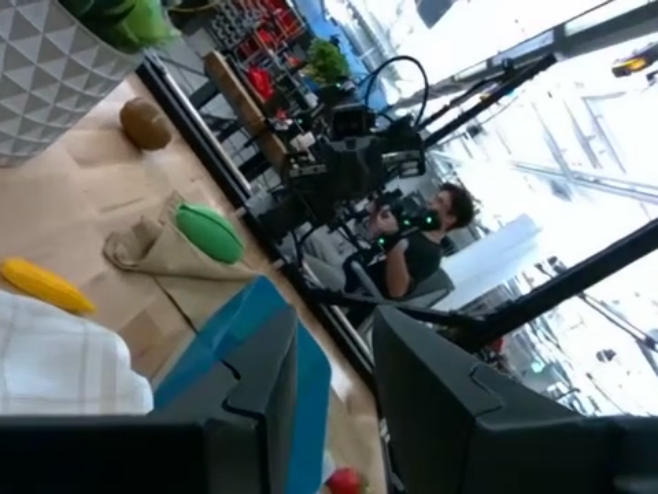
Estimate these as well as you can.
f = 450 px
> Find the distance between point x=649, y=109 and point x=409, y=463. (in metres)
I get 3.905 metres.
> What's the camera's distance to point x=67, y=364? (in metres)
I'd estimate 0.223 metres.
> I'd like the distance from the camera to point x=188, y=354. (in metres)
Roughly 0.342 metres.
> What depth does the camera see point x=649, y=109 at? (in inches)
It's about 124.9 inches away.
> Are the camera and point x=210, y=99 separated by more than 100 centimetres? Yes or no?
yes
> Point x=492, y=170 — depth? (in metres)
Close to 4.280 metres.
